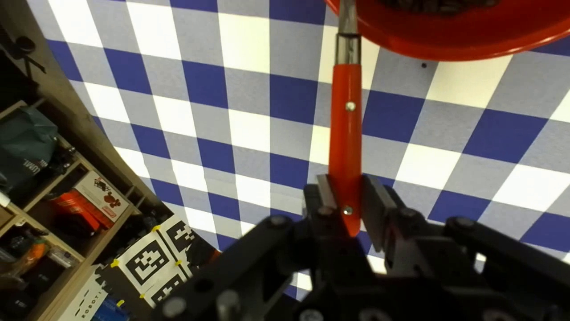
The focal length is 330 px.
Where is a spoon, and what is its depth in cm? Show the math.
Location: (345, 133)
Edges: (331, 117), (362, 118)
Apparent size = √((362 − 331)² + (118 − 117)²) = 31 px
Actual size ≈ 1.5 cm
Depth = focal length × actual size ÷ apparent size = 330 × 1.5 ÷ 31 = 16.0 cm
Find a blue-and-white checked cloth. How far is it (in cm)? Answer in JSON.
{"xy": [249, 103], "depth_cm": 29.6}
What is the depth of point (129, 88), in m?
0.331
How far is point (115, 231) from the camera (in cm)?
182.1
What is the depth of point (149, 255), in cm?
168.3
